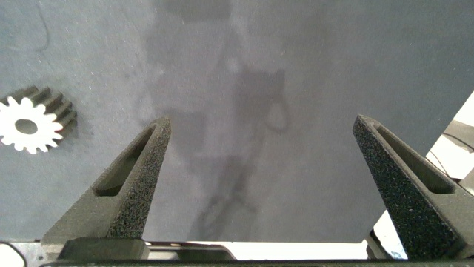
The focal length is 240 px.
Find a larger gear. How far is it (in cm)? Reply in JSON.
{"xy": [37, 116], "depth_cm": 19.0}
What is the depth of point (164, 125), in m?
0.115
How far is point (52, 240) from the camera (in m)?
0.061
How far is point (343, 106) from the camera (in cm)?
27.6
